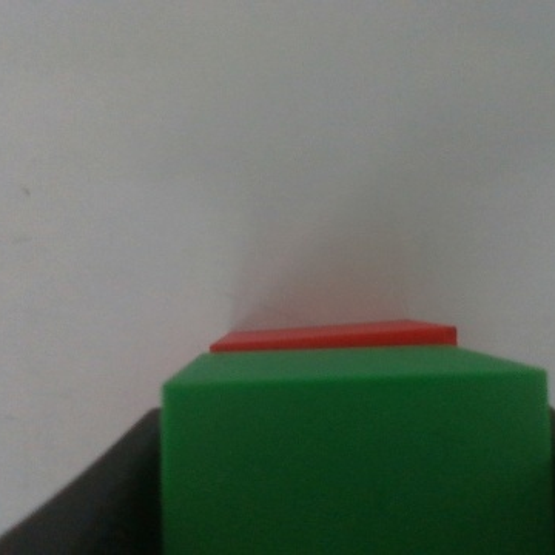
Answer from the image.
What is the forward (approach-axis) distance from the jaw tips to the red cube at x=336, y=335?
approx. 0.061 metres
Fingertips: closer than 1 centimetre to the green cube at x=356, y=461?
no
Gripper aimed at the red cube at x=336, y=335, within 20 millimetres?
yes
